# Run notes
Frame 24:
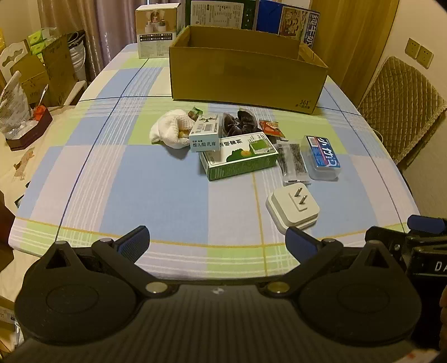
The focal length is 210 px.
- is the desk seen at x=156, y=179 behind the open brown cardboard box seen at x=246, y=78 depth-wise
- nope
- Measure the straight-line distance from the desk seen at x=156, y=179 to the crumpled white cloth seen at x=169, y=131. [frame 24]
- about 7.5 centimetres
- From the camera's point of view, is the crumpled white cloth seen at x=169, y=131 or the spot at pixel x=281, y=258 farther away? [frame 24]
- the crumpled white cloth seen at x=169, y=131
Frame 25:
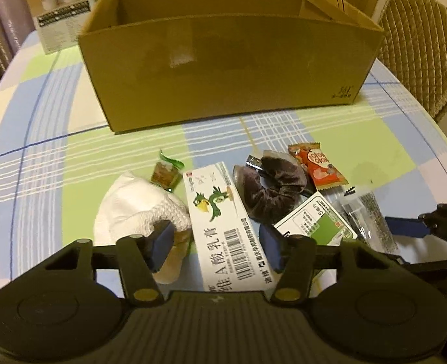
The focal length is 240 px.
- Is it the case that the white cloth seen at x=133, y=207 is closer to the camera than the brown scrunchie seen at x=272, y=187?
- yep
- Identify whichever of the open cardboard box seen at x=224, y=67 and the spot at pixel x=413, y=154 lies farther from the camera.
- the spot at pixel x=413, y=154
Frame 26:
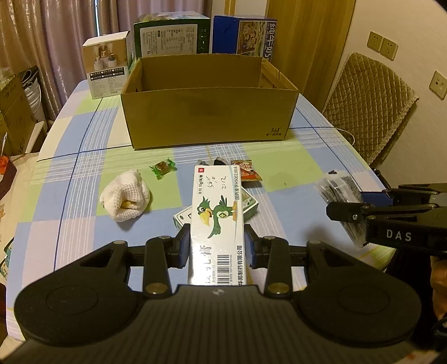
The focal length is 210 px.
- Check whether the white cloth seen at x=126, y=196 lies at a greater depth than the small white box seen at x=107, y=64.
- nope
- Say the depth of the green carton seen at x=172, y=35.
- about 44.6 centimetres
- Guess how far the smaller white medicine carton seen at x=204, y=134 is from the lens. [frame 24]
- about 27.0 centimetres
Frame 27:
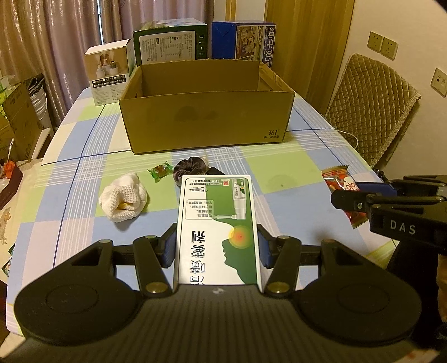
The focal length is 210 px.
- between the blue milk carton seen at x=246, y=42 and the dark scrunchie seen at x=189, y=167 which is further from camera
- the blue milk carton
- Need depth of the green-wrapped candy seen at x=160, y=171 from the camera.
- about 37.3 centimetres
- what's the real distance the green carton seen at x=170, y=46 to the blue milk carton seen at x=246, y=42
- about 24.6 centimetres
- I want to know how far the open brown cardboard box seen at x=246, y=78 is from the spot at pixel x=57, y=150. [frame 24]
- about 42.1 centimetres
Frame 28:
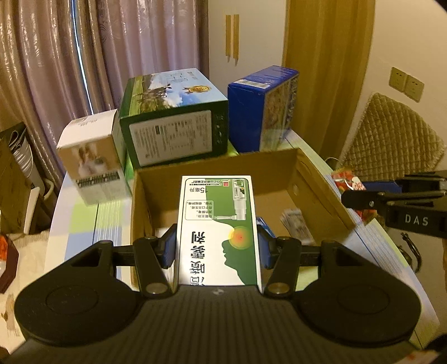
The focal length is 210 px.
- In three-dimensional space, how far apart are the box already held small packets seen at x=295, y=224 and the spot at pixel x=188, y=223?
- about 32.9 centimetres
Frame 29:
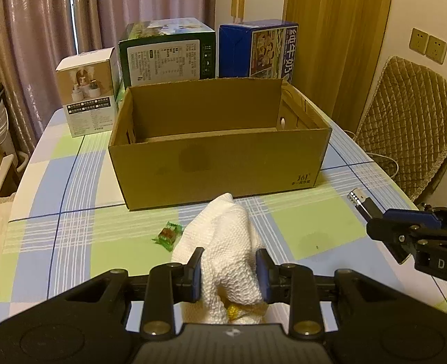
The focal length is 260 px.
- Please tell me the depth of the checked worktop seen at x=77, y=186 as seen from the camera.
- about 45.1 centimetres
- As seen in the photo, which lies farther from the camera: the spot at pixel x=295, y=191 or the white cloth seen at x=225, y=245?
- the spot at pixel x=295, y=191
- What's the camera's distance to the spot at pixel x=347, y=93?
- about 97.9 centimetres
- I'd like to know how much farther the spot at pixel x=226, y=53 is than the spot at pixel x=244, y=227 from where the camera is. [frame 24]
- about 8.3 centimetres
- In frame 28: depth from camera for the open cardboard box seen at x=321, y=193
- about 35.7 centimetres
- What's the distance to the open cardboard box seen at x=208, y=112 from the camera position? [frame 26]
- about 37.3 centimetres
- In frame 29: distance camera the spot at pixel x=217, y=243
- about 13.3 centimetres
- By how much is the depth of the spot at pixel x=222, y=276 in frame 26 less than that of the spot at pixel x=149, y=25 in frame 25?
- 3.4 centimetres
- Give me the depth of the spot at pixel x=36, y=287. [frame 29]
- about 28.8 centimetres
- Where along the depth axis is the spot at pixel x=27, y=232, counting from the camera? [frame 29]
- about 36.1 centimetres
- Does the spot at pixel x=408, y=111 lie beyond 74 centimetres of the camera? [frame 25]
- nope
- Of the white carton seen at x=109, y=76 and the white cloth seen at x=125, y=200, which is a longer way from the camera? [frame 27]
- the white carton
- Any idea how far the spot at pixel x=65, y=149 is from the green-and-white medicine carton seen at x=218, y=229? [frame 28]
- about 38.9 centimetres
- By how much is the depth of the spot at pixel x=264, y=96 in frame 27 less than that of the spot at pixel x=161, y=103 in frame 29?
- 14.7 centimetres
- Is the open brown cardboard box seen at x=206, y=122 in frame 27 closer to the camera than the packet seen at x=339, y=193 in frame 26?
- nope
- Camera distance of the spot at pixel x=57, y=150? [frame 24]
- about 33.0 centimetres
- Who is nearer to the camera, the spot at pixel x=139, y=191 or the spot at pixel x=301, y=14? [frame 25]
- the spot at pixel x=139, y=191
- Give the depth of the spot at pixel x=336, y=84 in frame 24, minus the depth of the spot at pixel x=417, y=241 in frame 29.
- 47.7 centimetres
